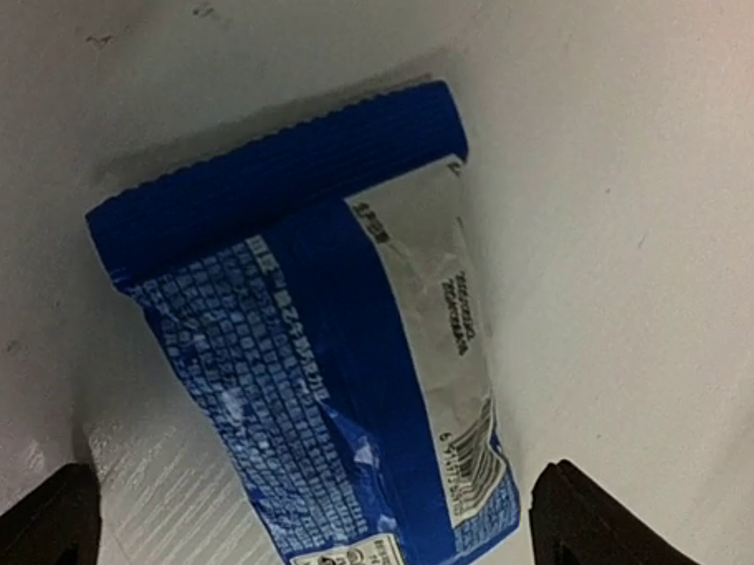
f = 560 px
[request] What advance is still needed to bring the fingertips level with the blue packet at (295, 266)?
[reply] 1.3 centimetres
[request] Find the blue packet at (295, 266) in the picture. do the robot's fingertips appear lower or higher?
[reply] lower
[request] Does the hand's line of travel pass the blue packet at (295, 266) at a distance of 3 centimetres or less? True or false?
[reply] false
